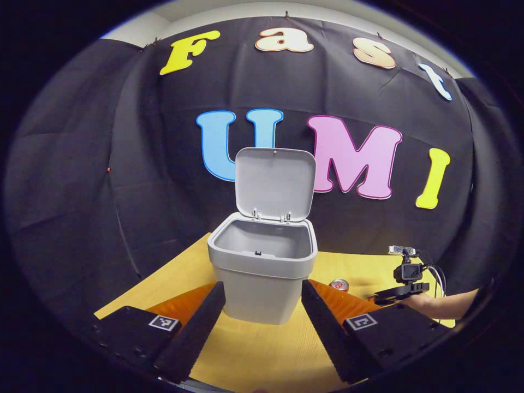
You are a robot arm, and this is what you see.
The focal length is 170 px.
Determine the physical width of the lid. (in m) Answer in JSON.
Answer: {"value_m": 0.196}
